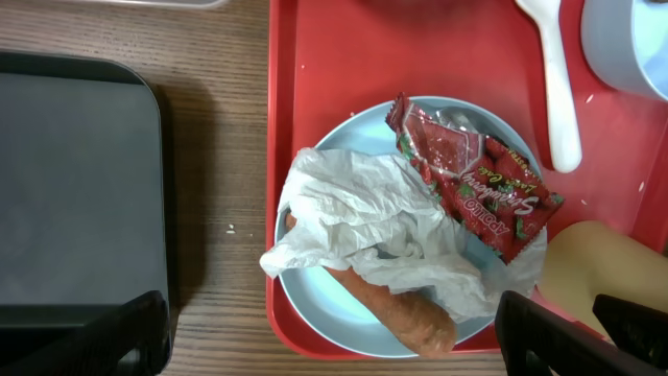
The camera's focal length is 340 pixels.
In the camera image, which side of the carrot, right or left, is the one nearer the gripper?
left
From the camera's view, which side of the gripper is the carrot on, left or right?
right
